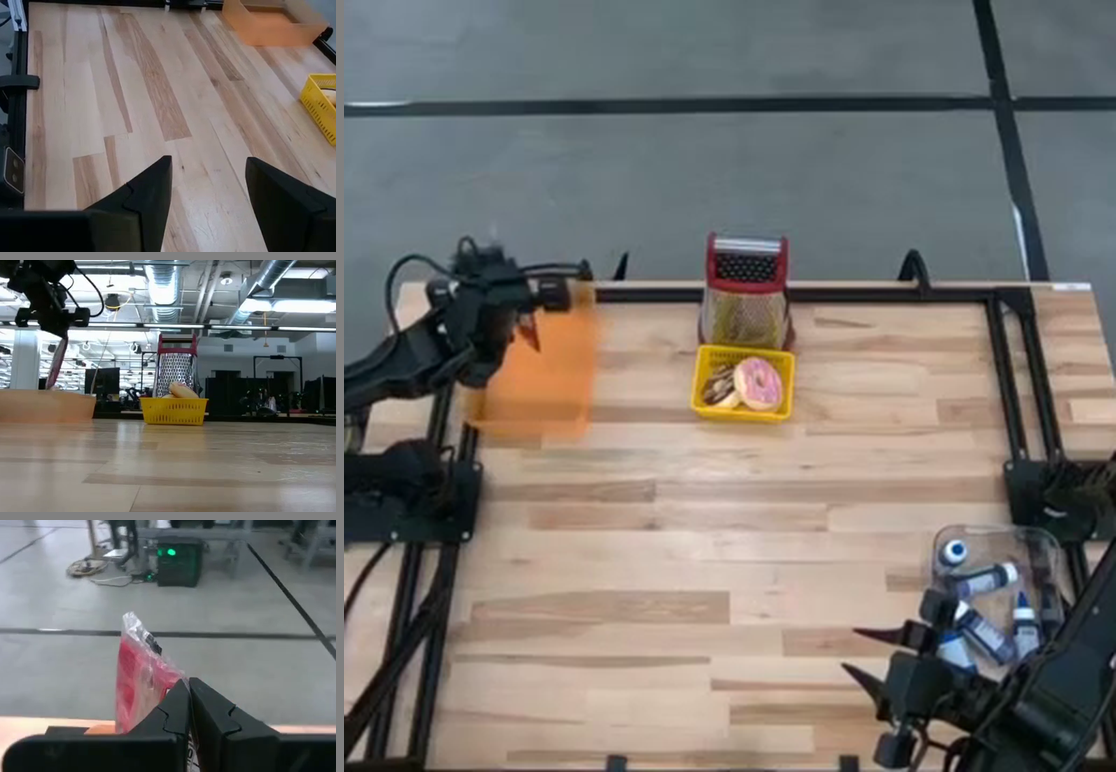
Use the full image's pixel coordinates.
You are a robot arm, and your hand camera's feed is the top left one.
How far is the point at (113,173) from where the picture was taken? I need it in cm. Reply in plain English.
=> About 31.4 cm.
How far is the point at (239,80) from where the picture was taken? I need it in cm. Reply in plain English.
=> About 47.8 cm.
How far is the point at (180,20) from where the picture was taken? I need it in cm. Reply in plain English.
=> About 58.8 cm.
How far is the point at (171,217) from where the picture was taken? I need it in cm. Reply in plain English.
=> About 28.9 cm.
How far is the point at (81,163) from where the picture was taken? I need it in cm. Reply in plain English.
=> About 31.6 cm.
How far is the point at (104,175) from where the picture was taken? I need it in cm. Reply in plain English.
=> About 31.0 cm.
